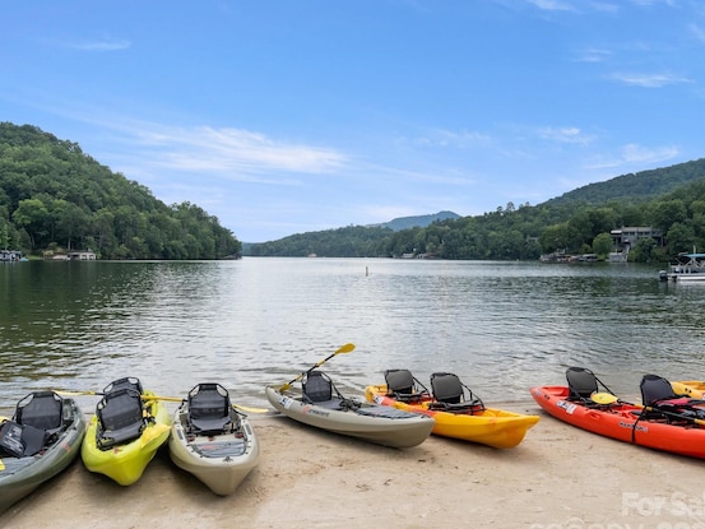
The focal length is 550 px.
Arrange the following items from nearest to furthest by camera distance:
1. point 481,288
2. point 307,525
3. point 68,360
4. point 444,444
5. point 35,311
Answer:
point 307,525, point 444,444, point 68,360, point 35,311, point 481,288

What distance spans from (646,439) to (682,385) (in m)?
4.29

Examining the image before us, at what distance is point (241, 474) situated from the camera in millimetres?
9449

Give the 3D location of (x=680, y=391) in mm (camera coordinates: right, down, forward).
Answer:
(8891, 3466, 15126)

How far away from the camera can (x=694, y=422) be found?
1214cm

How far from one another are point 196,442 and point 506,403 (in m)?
10.1

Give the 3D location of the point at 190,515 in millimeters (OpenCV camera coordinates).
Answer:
(-2639, 4096, 8989)

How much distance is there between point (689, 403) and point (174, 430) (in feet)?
38.0

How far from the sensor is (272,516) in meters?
8.96

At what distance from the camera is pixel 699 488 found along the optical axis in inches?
406

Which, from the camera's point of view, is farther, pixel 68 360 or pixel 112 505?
pixel 68 360

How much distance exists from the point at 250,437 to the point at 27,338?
21.3 m

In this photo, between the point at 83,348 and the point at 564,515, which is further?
the point at 83,348

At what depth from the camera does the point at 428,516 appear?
905cm

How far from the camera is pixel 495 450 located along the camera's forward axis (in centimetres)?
1231

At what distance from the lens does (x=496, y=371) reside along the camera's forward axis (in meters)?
22.1

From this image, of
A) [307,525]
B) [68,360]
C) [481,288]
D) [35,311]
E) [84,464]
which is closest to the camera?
[307,525]

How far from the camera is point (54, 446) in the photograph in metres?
10.3

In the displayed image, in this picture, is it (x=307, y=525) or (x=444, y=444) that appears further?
(x=444, y=444)

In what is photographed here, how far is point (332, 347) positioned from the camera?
27.7m

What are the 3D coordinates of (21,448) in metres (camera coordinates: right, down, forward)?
(-6.06, 3.36, 10.04)

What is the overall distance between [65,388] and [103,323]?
52.1ft

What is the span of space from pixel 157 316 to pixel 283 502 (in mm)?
30160
